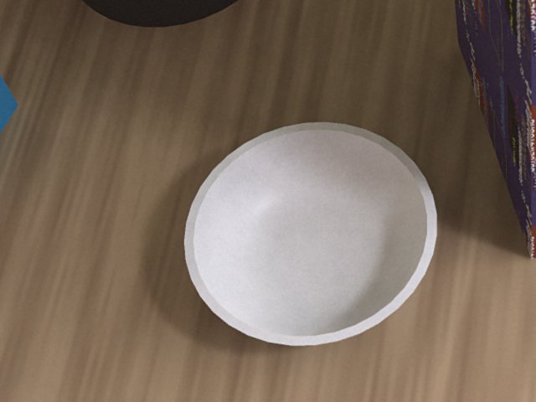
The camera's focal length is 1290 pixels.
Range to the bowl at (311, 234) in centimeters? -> About 42.3 cm
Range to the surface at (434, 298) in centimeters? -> About 40.8 cm
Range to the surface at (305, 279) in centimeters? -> About 41.5 cm
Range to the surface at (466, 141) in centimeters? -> About 43.5 cm
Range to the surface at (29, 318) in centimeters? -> About 43.0 cm
